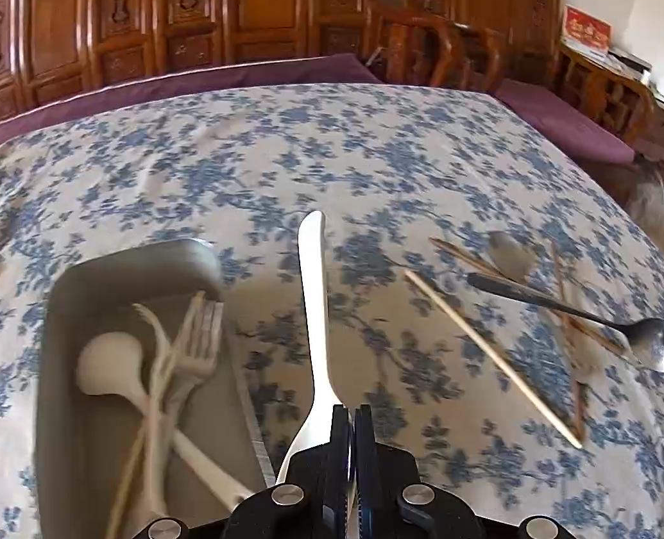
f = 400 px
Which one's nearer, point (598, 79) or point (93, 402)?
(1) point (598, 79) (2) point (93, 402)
2
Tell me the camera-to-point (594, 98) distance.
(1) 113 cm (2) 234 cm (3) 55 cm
1
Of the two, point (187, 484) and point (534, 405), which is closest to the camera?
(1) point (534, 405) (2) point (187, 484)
2
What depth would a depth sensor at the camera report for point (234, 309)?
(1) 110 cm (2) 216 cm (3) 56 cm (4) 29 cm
4
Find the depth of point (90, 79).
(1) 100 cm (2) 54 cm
1
